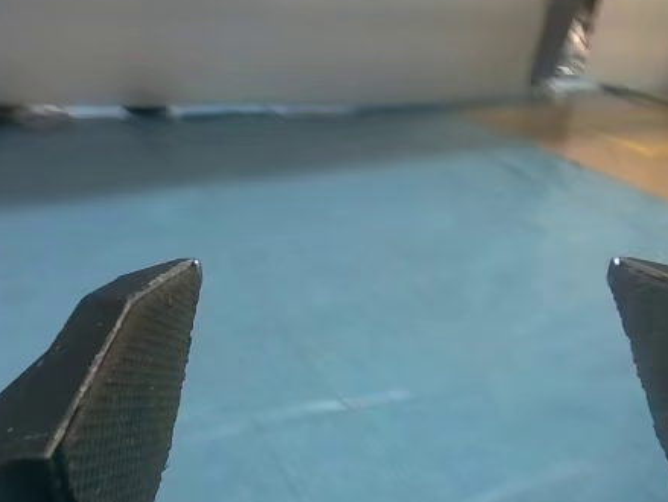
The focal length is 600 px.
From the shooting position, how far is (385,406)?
0.24 metres

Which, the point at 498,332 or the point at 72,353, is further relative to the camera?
the point at 498,332

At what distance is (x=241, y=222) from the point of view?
0.38 meters

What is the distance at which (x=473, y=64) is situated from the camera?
80.4 cm

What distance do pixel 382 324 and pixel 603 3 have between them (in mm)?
801

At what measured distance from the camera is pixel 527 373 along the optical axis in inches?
10.15

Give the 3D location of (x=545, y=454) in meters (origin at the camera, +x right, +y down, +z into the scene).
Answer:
(0.076, 0.073, 0.217)

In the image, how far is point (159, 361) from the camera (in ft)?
0.28

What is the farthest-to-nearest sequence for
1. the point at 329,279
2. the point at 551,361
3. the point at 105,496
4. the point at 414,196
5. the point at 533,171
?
the point at 533,171, the point at 414,196, the point at 329,279, the point at 551,361, the point at 105,496

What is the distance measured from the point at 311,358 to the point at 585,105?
625 millimetres

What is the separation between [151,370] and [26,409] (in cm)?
2.0

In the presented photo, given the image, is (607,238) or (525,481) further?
(607,238)

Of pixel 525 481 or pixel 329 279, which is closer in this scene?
pixel 525 481

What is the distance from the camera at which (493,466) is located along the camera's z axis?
211 millimetres

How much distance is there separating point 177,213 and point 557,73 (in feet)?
2.25

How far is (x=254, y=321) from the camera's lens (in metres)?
0.28

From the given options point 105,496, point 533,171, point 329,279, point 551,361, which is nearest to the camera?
point 105,496

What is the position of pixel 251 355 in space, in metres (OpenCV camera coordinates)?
(-0.035, 0.045, 0.262)

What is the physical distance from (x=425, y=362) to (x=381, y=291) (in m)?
0.06

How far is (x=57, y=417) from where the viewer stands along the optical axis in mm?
62

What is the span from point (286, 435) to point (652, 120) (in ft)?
2.20

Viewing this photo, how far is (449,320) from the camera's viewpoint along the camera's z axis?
293 millimetres

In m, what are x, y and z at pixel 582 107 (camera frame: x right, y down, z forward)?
(0.309, -0.179, 0.735)
